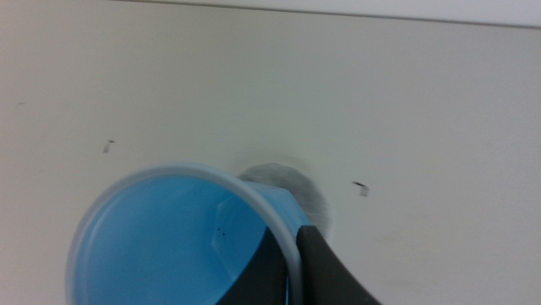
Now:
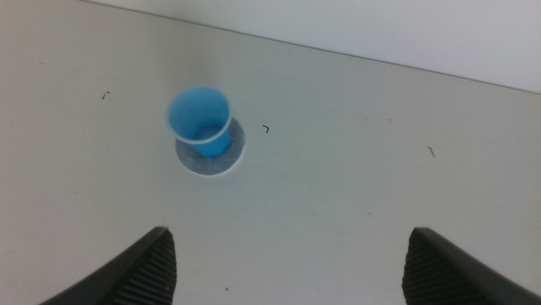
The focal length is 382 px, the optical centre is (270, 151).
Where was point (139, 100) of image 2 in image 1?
[148, 162]
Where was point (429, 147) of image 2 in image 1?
out of view
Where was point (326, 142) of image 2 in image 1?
[489, 211]
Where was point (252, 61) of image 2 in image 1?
[326, 56]
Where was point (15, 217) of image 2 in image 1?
out of view
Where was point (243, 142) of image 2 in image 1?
[327, 217]
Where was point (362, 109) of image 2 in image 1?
out of view
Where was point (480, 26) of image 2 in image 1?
out of view
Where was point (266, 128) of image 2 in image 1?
[365, 186]
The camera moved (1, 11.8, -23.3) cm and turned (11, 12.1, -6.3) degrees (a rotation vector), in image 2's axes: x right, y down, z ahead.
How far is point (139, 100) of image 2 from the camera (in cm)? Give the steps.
Same point in image 1: (148, 162)
Lens distortion: small
With the camera's turn undone = (148, 162) rotated by (-11, -12.1, 6.3) degrees = (42, 222)
Parallax in y = 222 − 100 = 122 px
Pixels from centre = 222 − 151 = 71 px
Depth = (focal length × move down − pixels from centre × move ahead) ÷ parallax = (382 × 11.8 − 71 × (-23.3)) ÷ 122 = (4507.6 − (-1654.3)) ÷ 122 = 6161.9 ÷ 122 = 50.5 cm
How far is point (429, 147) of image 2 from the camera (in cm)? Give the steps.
Same point in image 1: out of view, so can't triangulate
Depth ≈ 49.8 cm
